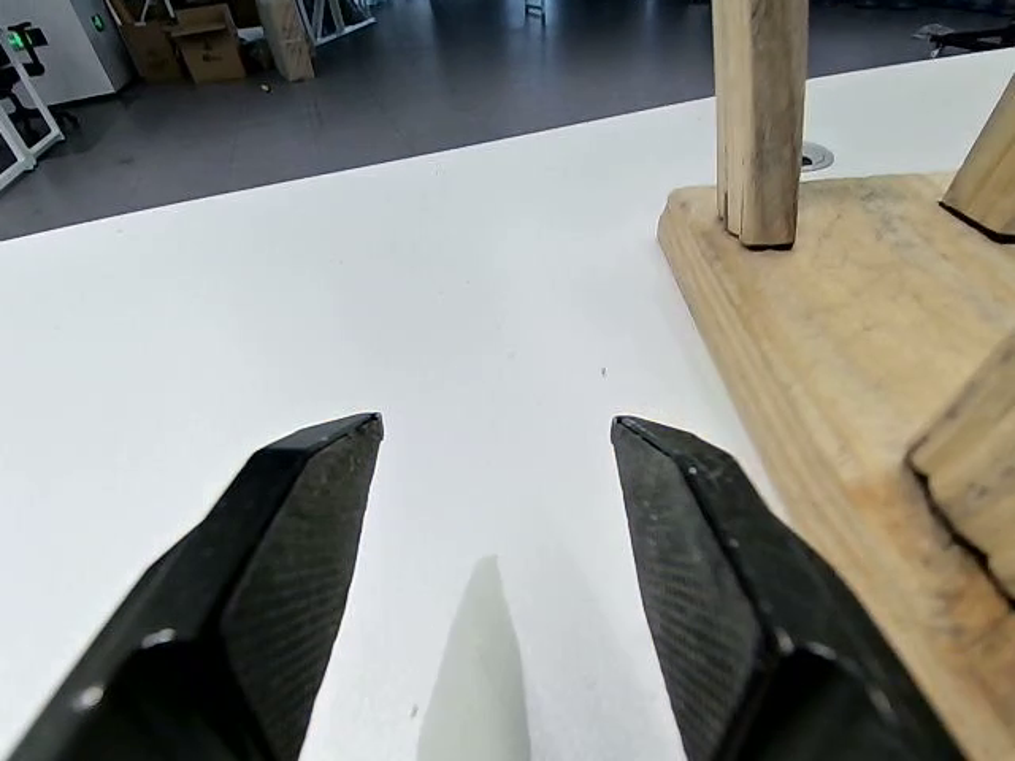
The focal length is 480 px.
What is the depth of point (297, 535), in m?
0.065
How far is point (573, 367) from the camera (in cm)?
18.6
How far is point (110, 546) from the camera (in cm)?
14.8
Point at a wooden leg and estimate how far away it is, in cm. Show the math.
Position in the image: (758, 32)
Edge pixels: (717, 123), (801, 123)
Span in pixels = 801 − 717 = 84 px
Real span ≈ 3.1 cm
Distance from the camera = focal length × real span ÷ span in pixels = 480 × 3.1 ÷ 84 = 17.7 cm
